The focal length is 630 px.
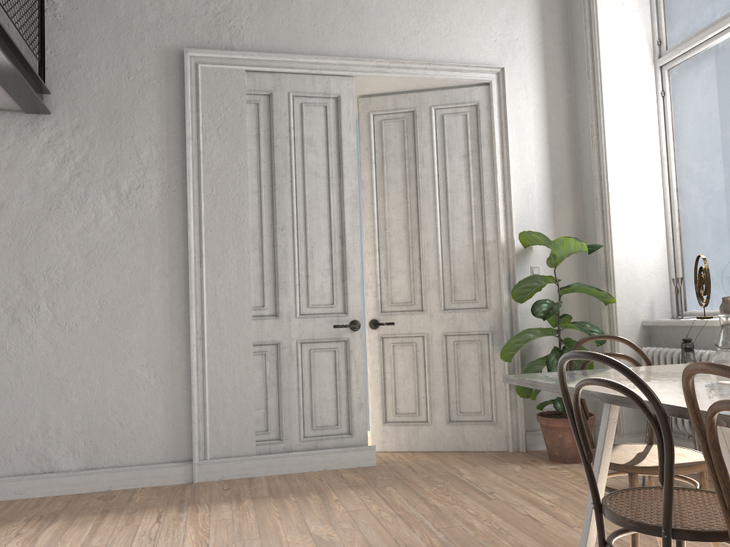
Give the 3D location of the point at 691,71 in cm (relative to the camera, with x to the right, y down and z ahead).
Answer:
(232, -147, 449)

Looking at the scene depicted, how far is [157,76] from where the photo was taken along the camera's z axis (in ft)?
14.2

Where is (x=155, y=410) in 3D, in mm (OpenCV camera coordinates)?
(-1377, 868, 4162)

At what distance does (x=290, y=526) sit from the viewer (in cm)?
319

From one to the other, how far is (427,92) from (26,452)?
3.79 m

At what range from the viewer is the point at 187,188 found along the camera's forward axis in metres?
4.26

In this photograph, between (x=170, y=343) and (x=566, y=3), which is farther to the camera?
(x=566, y=3)

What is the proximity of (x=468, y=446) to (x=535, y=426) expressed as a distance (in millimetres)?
527

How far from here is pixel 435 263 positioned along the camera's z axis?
16.0 feet

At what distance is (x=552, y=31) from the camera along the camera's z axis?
5035 mm

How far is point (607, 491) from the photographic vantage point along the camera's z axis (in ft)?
8.05

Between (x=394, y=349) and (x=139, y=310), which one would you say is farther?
(x=394, y=349)

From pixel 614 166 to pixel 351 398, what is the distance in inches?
101

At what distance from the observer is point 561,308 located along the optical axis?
16.0 ft

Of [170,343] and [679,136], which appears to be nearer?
[170,343]

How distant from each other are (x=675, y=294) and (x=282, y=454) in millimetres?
2978

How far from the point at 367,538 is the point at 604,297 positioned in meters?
2.48

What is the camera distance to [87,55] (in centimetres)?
422

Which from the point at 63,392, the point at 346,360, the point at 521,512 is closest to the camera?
the point at 521,512

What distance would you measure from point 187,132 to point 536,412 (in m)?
3.24

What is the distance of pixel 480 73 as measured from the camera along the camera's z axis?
486 centimetres

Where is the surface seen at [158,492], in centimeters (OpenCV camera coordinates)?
(-129, 133, 394)

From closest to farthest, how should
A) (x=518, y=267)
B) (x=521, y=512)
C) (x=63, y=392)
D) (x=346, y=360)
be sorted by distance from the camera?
(x=521, y=512), (x=63, y=392), (x=346, y=360), (x=518, y=267)
